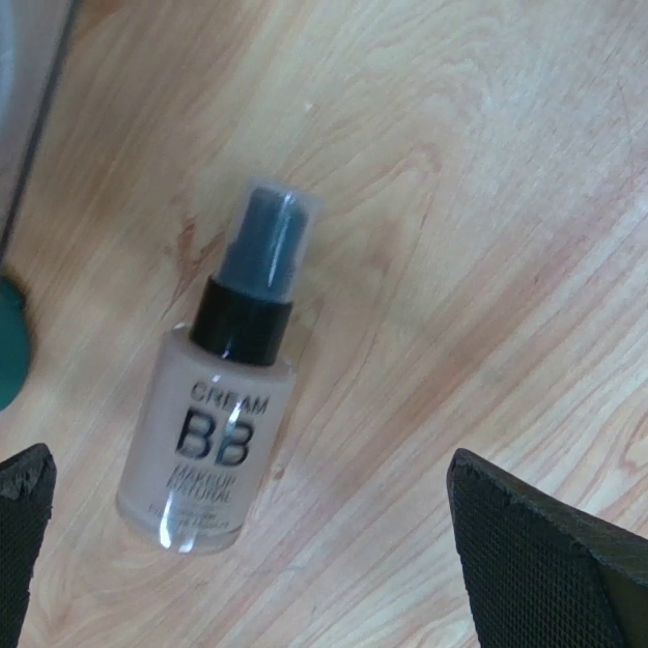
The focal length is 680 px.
How wide should I open the fingers to get around the bottle at (218, 395)? Answer: 3.5 cm
Length of the bottle at (218, 395)? Answer: It comes to about 10.1 cm.
What's the depth of the bottle at (218, 395) in this frame? Answer: Around 16.7 cm.
